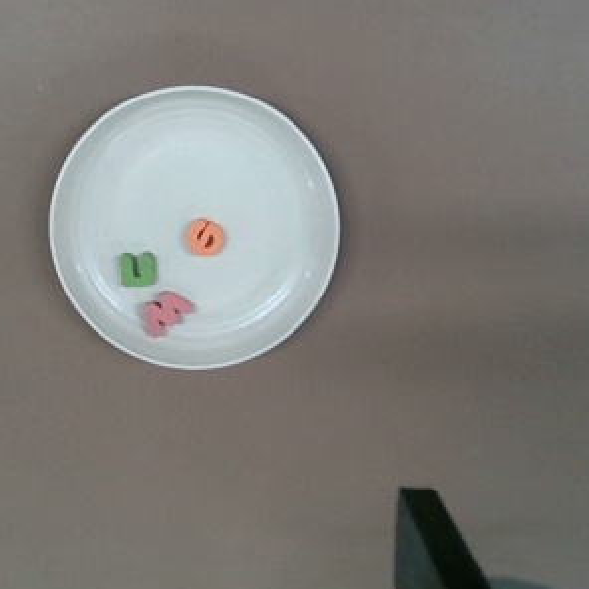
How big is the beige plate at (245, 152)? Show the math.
Physical size ~ 20.3 cm
Edge pixels: (93, 329), (297, 125)
Size in the image = sqrt((297 - 93)**2 + (329 - 125)**2) = 288 px
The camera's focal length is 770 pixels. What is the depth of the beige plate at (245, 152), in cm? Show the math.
Distance from the camera = focal length * physical size / size in the image = 770 * 20.3 / 288 = 54.3 cm
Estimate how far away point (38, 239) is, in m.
0.554
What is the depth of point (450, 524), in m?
0.131
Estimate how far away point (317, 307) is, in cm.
56.2
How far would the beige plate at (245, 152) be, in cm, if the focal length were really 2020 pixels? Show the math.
Distance from the camera = focal length * physical size / size in the image = 2020 * 20.3 / 288 = 142.4 cm
